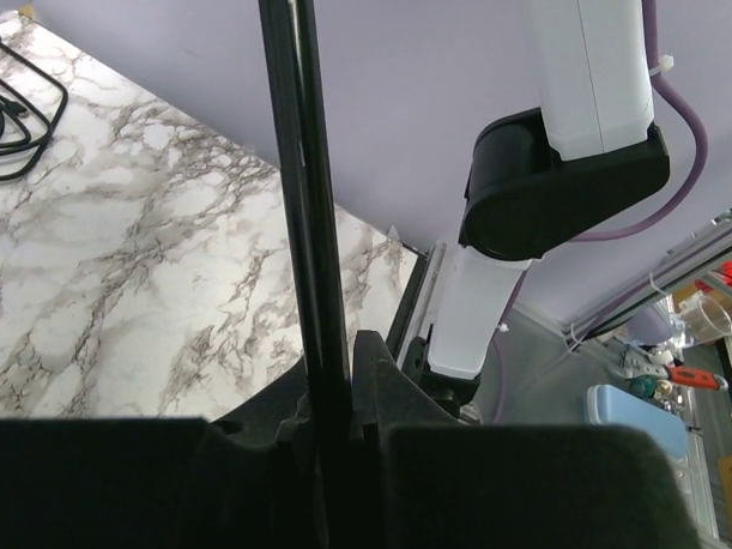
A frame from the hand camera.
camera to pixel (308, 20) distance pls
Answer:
It's roughly 81 mm from the lens.
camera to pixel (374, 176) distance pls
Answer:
It's roughly 762 mm from the lens.
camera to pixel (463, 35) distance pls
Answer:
It's roughly 571 mm from the lens.
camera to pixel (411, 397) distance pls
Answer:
It's roughly 90 mm from the lens.
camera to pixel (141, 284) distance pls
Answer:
It's roughly 559 mm from the lens.
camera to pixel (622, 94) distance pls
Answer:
It's roughly 251 mm from the lens.
